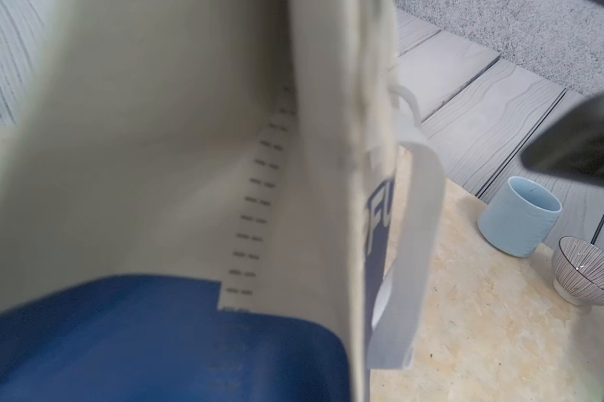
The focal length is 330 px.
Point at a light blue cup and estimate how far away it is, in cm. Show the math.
Pixel: (519, 217)
Edge pixels: (497, 248), (541, 185)
Size in pixels = sqrt((541 - 497)**2 + (248 - 185)**2) = 77 px
Physical size ~ 12.2 cm
Distance from the camera = focal length * physical size / size in pixels = 330 * 12.2 / 77 = 52.3 cm
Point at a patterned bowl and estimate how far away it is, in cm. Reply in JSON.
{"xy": [591, 281], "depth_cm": 46.4}
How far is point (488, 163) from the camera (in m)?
0.653
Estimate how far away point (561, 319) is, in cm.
45.3
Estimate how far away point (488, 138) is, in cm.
63.9
